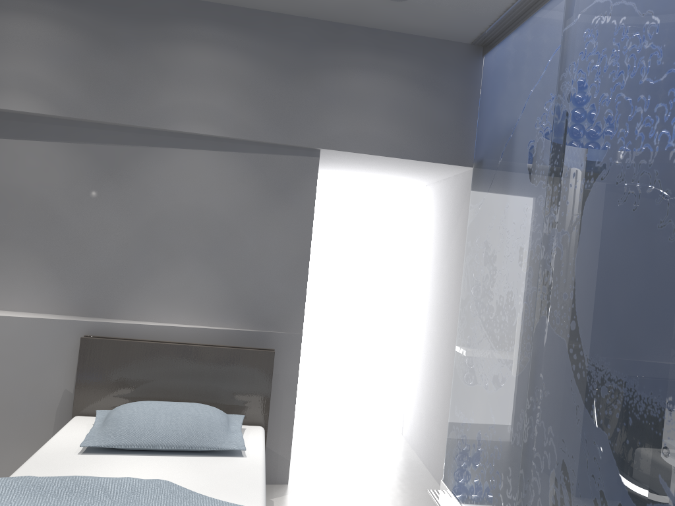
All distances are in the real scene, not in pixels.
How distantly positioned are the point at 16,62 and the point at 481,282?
2805mm

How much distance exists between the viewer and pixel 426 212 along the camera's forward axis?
15.0 feet

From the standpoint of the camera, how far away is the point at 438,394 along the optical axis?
12.7ft

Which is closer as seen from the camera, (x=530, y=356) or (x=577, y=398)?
(x=577, y=398)

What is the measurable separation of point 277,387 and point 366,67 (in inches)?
77.3

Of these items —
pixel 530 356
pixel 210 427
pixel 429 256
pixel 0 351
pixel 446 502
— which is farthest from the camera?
pixel 429 256

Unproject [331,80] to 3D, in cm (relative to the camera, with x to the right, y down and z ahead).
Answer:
(-4, -102, 344)

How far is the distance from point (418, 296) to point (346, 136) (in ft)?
5.32

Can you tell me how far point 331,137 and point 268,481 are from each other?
2.06m

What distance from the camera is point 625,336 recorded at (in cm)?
192

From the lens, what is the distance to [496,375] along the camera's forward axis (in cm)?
295

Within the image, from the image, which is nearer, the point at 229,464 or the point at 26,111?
the point at 229,464

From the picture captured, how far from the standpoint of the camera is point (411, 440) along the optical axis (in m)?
4.39

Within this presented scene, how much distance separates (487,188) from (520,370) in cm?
109

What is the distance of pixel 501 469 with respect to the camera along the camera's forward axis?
9.11 feet

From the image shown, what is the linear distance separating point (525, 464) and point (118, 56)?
2.93 m

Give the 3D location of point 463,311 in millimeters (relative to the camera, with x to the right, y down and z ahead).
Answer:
(753, 352, 3488)

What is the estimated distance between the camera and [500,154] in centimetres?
316

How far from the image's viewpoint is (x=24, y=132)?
10.7 ft

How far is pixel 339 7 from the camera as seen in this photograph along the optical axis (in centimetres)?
323

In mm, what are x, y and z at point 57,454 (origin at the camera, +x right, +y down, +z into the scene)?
(-1204, 864, 2509)

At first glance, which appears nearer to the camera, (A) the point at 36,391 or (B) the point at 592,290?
(B) the point at 592,290

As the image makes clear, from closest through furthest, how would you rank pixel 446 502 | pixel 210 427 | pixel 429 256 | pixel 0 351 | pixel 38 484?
pixel 38 484
pixel 210 427
pixel 0 351
pixel 446 502
pixel 429 256
